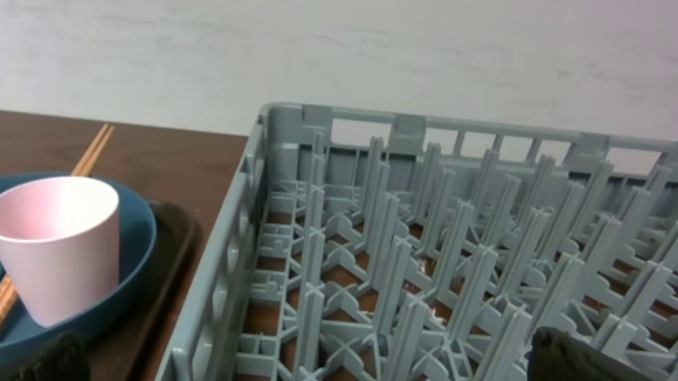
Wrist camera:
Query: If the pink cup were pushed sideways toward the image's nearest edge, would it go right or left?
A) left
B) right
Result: A) left
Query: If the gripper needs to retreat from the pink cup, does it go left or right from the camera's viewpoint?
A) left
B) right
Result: B) right
